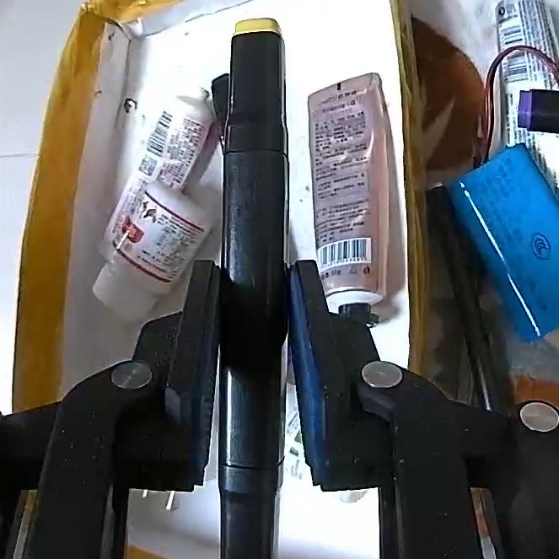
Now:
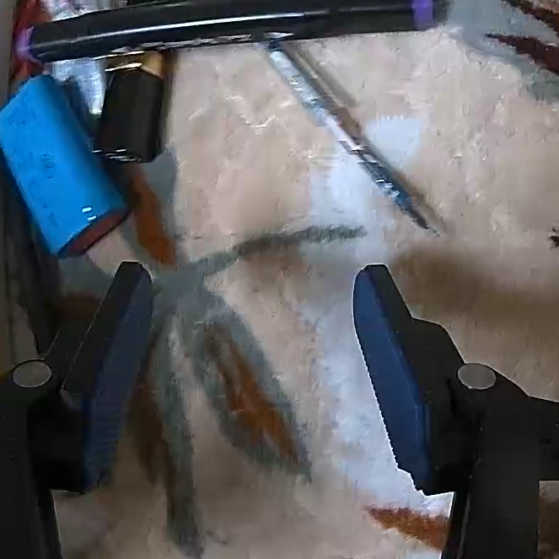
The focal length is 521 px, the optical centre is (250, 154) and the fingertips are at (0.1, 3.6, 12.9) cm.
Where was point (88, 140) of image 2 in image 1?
out of view
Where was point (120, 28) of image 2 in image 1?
out of view
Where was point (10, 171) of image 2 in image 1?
[473, 242]
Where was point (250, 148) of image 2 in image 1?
out of view
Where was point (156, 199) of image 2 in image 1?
out of view
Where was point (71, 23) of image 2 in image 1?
out of view
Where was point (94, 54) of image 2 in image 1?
out of view
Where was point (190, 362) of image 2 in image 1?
out of view
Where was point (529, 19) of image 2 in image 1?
out of view
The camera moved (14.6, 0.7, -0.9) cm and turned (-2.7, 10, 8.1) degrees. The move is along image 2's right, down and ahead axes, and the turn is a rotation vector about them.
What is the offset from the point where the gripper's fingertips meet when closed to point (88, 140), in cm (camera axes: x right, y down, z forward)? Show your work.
Same point in image 1: out of view, so can't triangulate
Depth ≈ 18.5 cm
Right of the camera = (x − centre x) × depth / focal length = (88 − 250) × 18.5 / 521 = -5.8 cm
Down from the camera = (y − centre y) × depth / focal length = (140 − 154) × 18.5 / 521 = -0.5 cm
From the fingertips = (right, down, depth) − fingertips = (-5.8, -0.5, 18.5) − (0.1, 3.6, 12.9) = (-5.9, -4.1, 5.6) cm
Between the fingers? no
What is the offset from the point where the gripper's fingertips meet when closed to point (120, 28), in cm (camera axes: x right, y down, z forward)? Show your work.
Same point in image 1: out of view, so can't triangulate
Depth ≈ 16.9 cm
Right of the camera ≈ -4.4 cm
Down from the camera ≈ -4.3 cm
From the fingertips = (right, down, depth) − fingertips = (-4.4, -4.3, 16.9) − (0.1, 3.6, 12.9) = (-4.5, -7.9, 4.0) cm
Between the fingers? no
